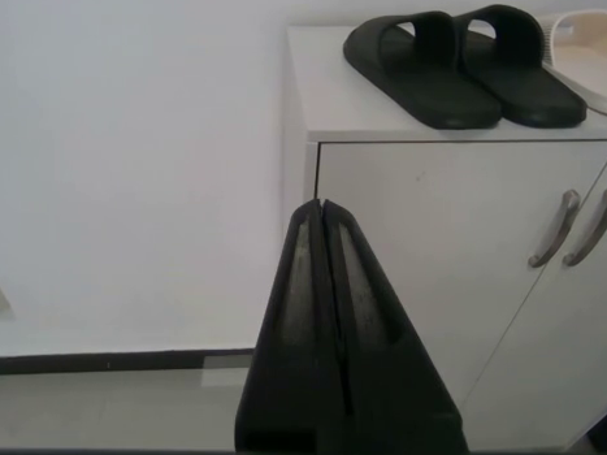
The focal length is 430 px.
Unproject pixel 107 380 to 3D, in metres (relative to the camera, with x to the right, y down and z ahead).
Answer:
(-0.412, 0.320, 0.864)

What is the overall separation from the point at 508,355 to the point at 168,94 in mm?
536

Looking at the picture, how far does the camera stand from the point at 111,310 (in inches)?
30.18

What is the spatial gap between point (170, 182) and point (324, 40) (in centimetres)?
29.8

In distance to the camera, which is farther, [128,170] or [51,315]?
[51,315]

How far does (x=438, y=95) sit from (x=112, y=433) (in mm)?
842

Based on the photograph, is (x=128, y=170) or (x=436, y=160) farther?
(x=128, y=170)

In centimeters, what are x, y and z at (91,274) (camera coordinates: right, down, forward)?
(-36.2, 8.1, 70.5)

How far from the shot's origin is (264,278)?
29.03 inches

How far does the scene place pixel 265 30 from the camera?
50.1 cm

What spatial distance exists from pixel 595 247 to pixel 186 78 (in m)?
0.485

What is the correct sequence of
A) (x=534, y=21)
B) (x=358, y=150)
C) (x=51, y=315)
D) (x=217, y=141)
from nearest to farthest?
(x=358, y=150) < (x=534, y=21) < (x=217, y=141) < (x=51, y=315)

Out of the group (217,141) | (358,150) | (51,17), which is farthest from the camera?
(217,141)

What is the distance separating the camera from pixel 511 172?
0.336m

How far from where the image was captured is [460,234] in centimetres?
37.2

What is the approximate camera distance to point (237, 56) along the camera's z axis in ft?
1.690

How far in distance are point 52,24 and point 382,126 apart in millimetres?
412

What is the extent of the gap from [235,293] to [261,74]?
400 mm

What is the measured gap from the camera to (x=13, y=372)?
2.745ft

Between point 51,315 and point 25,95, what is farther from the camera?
point 51,315

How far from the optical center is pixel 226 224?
664mm

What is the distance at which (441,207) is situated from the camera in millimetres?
348

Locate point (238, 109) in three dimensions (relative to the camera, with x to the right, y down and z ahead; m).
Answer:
(-0.086, -0.154, 0.552)
